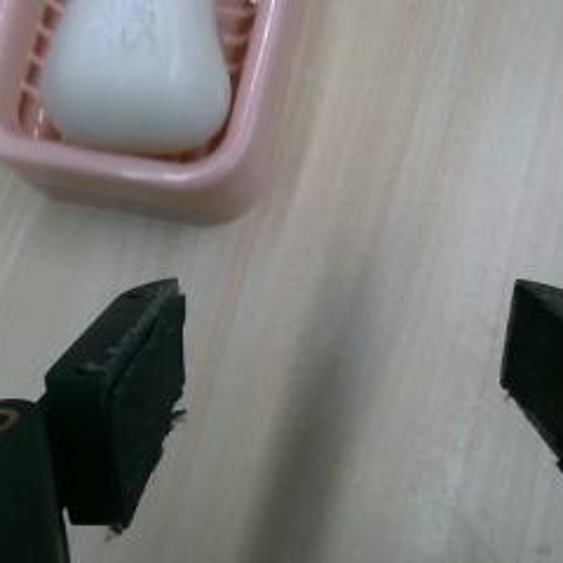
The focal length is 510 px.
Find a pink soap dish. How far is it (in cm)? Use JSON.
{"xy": [198, 186], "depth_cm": 13.8}
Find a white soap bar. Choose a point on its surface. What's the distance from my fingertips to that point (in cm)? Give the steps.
Where the fingertips would meet: pixel (343, 315), depth ~ 11.4 cm
White soap bar: pixel (137, 83), depth ~ 12.7 cm
Ahead = object depth - fingertip depth = 12.7 - 11.4 = 1.3 cm
Right of the fingertips ~ -5.1 cm
Down from the fingertips ~ -5.7 cm
Total distance = sqrt(ahead**2 + right**2 + down**2) = sqrt(1.3**2 + (-5.1)**2 + (-5.7)**2) = 7.8 cm
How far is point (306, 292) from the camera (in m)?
0.166
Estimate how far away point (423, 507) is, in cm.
15.8
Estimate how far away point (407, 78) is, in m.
0.177
